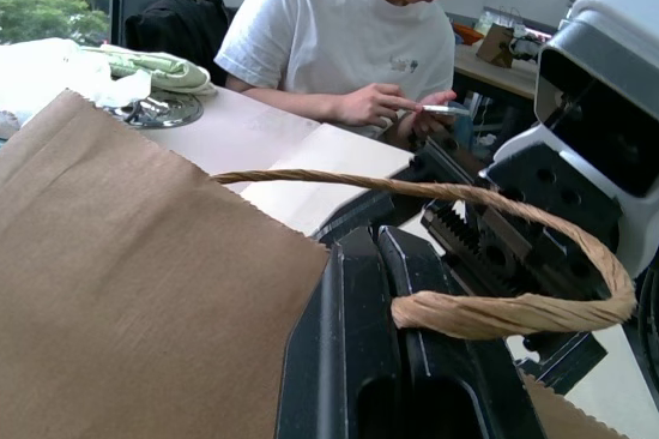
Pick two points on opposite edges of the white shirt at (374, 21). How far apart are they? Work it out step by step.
Physical size ≈ 41.2 cm
Edge pixels: (238, 13), (449, 26)
Size in the image = √((449 − 238)² + (26 − 13)²) = 211 px
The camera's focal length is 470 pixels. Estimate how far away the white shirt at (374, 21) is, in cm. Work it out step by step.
Depth = focal length × physical size ÷ size in the image = 470 × 41.2 ÷ 211 = 91.8 cm
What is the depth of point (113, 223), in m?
0.12
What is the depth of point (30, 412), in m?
0.09
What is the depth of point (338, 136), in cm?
71.9
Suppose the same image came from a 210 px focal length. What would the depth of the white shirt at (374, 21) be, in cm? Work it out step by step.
Depth = focal length × physical size ÷ size in the image = 210 × 41.2 ÷ 211 = 41.0 cm
